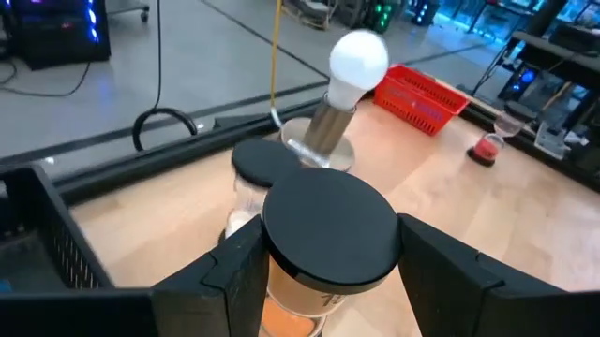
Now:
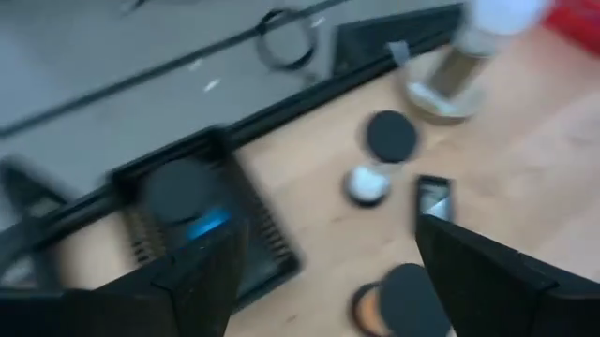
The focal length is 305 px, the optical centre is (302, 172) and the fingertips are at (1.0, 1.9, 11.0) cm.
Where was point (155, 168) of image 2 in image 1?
out of view
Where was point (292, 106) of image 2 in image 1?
[154, 157]
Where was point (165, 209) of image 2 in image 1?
out of view
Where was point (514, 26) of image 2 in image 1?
[370, 81]
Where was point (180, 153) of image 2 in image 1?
out of view
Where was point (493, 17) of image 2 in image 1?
[350, 72]
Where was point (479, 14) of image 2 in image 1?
[336, 67]
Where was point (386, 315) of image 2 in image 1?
out of view
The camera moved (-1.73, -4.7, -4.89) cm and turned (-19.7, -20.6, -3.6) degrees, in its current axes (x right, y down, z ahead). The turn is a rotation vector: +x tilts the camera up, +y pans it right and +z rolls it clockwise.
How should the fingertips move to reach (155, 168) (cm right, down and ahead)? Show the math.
Same point in image 1: out of view, so can't triangulate
Depth ≈ 27.3 cm
Right of the camera ≈ -13.3 cm
Down from the camera ≈ -0.3 cm
From the fingertips = (right, down, depth) - fingertips = (-13.3, -0.3, 27.3) - (1.0, 1.9, 11.0) = (-14.3, -2.2, 16.3) cm
Would closing now pinch that exact spot? no
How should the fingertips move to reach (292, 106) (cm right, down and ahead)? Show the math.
Same point in image 1: (154, 157)
Lens distortion: small
With the camera's turn undone = (154, 157) rotated by (19.7, 20.6, 3.6) degrees = (273, 46)
Parallax in y = 46 - 106 = -60 px
Pixels from centre = 46 - 172 = -126 px
Depth = (focal length · move down - pixels from centre · move ahead) / parallax = (305 · (-4.7) - (-126) · (-4.89)) / (-60) = (-1433.5 - 616.14) / (-60) = -2049.64 / (-60) = 34.2 cm
Right of the camera = (x - centre x) · depth / focal length = (292 - 302) · 34.2 / 305 = -1.1 cm
Down from the camera = (y - centre y) · depth / focal length = (106 - 172) · 34.2 / 305 = -7.4 cm
From the fingertips = (right, down, depth) - fingertips = (-1.1, -7.4, 34.2) - (1.0, 1.9, 11.0) = (-2.1, -9.3, 23.2) cm
Would closing now pinch that exact spot? no
